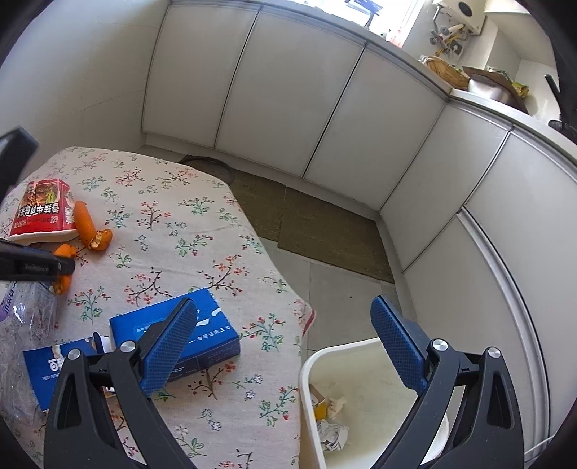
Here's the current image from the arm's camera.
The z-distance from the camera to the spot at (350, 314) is 61 centimeters.
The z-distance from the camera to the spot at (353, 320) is 60 centimeters.
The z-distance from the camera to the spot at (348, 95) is 66 centimeters.
